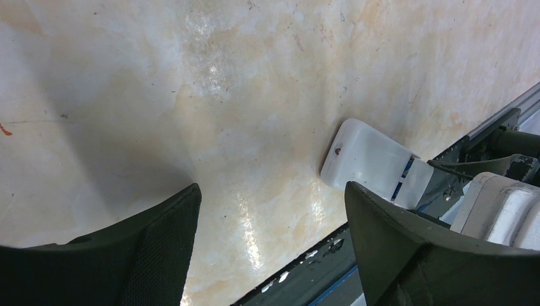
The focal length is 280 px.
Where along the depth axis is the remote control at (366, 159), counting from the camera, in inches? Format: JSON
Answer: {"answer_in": 8.6}
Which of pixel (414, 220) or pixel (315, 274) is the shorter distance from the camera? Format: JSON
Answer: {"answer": "pixel (414, 220)"}
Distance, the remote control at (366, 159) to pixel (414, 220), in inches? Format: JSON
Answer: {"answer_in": 5.0}
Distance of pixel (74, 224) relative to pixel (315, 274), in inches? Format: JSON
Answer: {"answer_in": 8.0}
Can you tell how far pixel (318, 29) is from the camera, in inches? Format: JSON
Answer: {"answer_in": 6.6}
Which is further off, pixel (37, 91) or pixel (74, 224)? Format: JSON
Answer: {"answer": "pixel (74, 224)"}
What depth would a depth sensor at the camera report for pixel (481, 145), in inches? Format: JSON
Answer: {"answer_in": 15.8}
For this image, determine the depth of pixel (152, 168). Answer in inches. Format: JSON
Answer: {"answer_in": 5.3}
